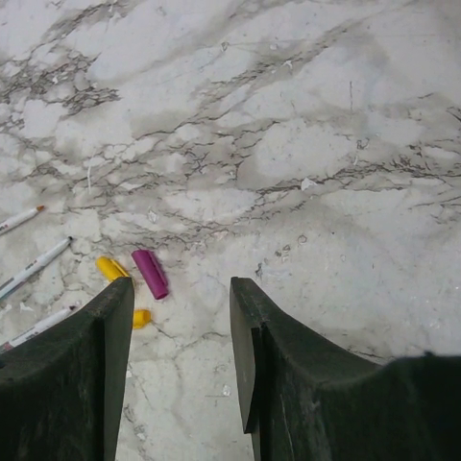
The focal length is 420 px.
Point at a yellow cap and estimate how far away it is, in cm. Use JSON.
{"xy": [109, 266], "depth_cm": 33.4}
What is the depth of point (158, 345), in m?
0.311
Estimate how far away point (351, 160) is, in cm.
26.7
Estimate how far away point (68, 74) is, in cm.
40.3
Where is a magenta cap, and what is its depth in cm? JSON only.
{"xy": [146, 261], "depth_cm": 31.7}
